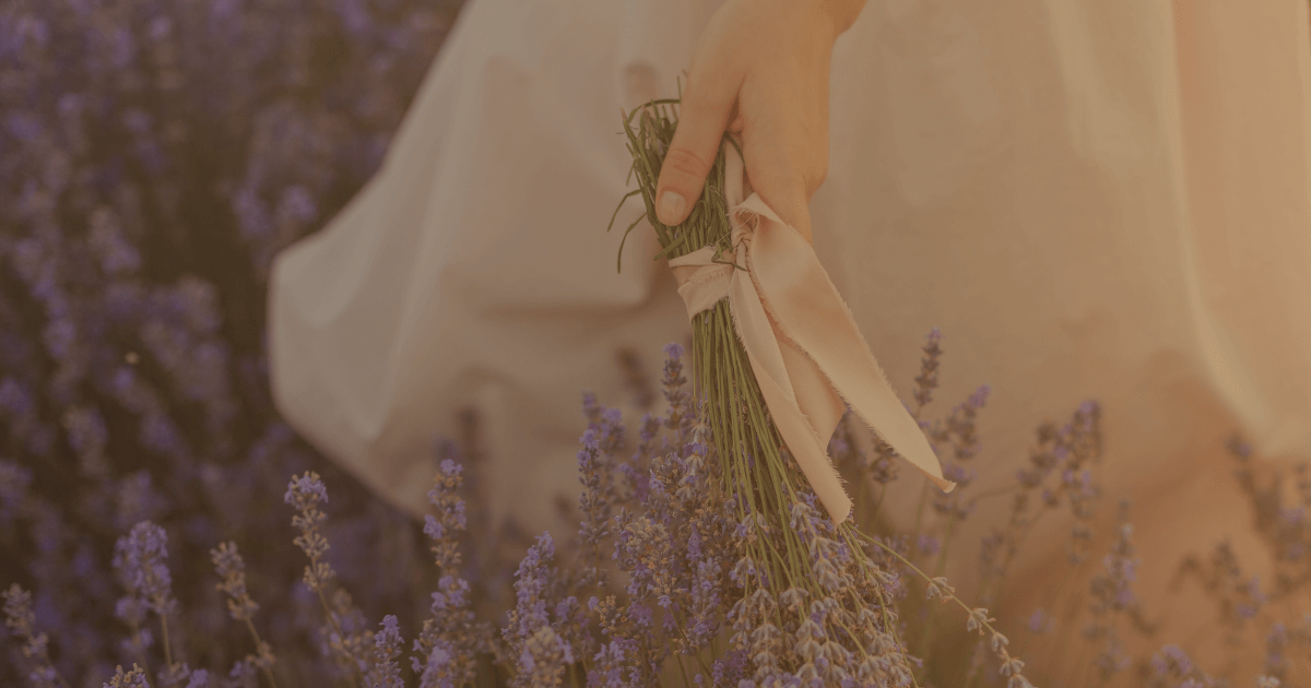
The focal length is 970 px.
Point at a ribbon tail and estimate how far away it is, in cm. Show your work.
Pixel: (831, 335)
Edges: (740, 204), (944, 490)
Apparent span = √((944 − 740)² + (490 − 204)²) = 351 px
Actual span ≈ 13.5 cm
Depth = focal length × actual span / apparent span = 970 × 13.5 / 351 = 37.3 cm
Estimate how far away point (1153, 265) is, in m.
0.493
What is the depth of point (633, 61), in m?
0.513
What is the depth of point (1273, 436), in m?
0.510
